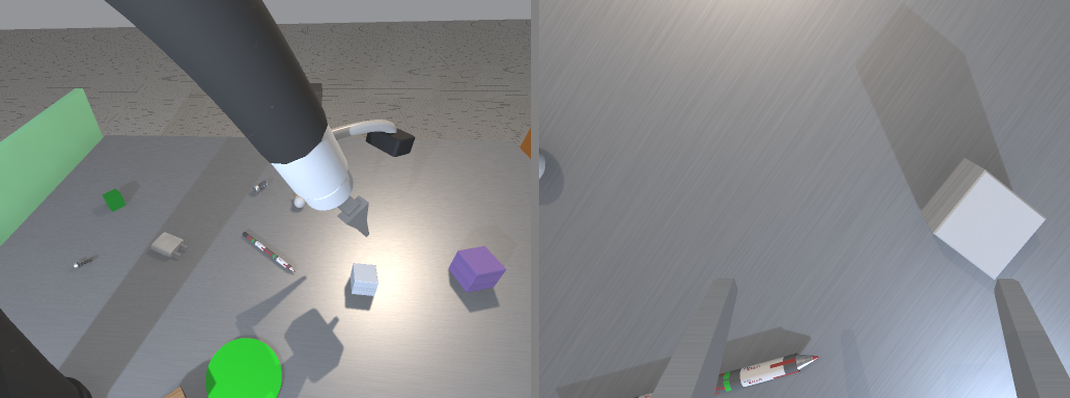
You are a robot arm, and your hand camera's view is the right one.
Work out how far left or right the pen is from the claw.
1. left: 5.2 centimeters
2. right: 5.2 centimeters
1.
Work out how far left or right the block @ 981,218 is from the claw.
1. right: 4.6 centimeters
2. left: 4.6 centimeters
1.
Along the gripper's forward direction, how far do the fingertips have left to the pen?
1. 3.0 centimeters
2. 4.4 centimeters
1.
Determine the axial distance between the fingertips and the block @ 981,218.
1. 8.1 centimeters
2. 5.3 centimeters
2.
